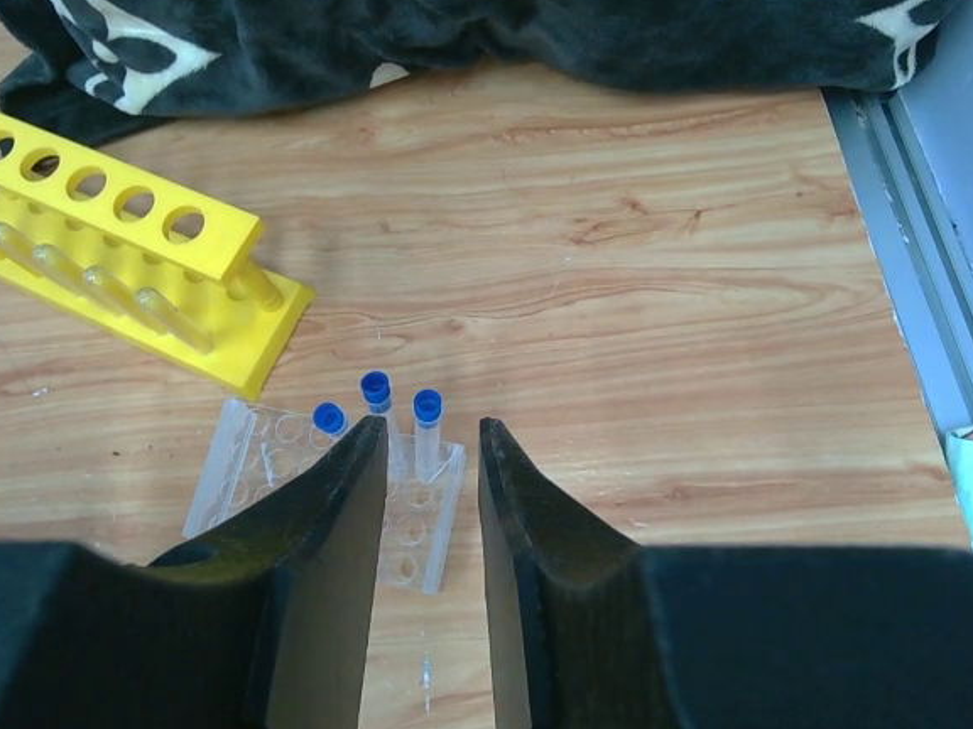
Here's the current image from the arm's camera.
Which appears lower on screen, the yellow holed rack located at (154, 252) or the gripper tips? the gripper tips
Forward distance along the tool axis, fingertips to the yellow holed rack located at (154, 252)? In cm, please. 16.6 centimeters
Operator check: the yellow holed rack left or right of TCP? left
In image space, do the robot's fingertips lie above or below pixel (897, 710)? above
